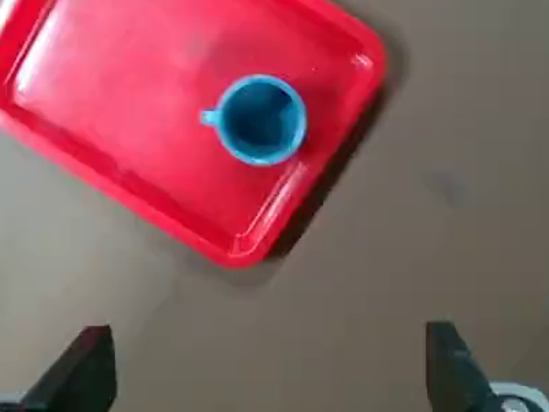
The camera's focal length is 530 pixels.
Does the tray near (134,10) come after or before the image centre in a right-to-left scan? after
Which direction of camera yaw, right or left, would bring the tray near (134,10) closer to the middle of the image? left
